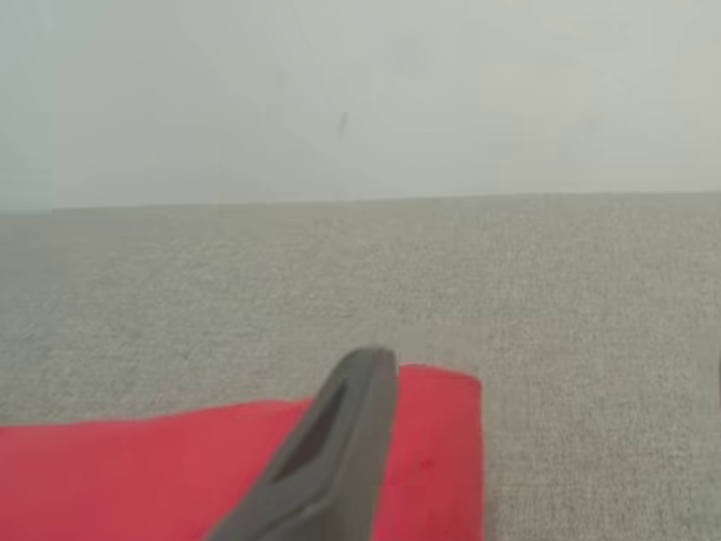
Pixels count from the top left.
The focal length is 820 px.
The extra depth of the spot at pixel (546, 186) over the spot at pixel (214, 278) is 0.231 m.
The spot at pixel (262, 22) sits 0.623 m from the camera.
The segment joining the spot at pixel (214, 278) and the spot at pixel (227, 343) has a length of 0.064 m.
The spot at pixel (227, 343) lies at roughly 0.336 m from the camera.
The distance between the camera and the spot at pixel (261, 30) comes out to 0.625 m.
In this image, the depth of the spot at pixel (17, 34) is roughly 0.664 m.
